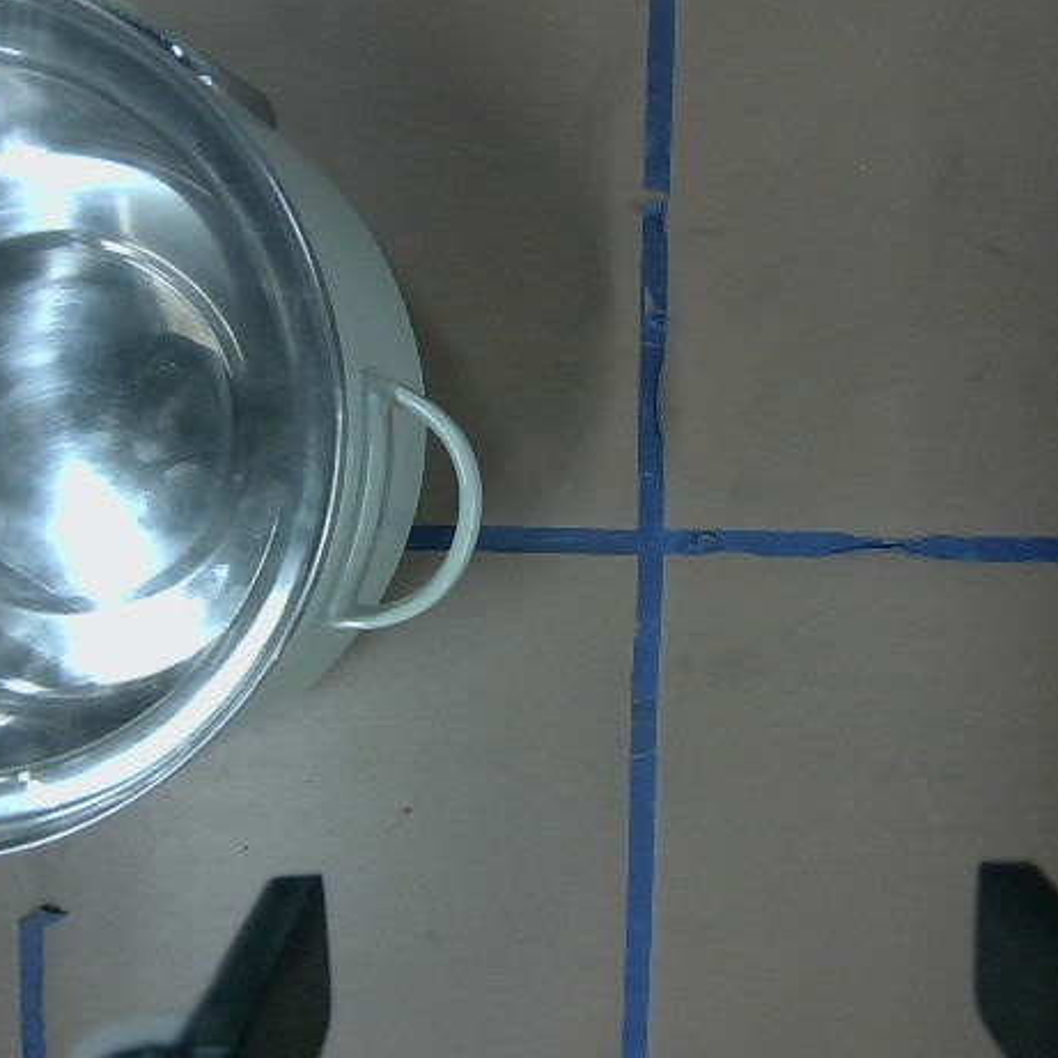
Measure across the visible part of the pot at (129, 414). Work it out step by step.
Physical size ≈ 20.4 cm
Opposite edges: (152, 30), (152, 786)
Size in the image = 786 - 30 = 756 px
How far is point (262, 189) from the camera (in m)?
0.285
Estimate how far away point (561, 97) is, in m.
0.401
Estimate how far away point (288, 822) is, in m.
0.421
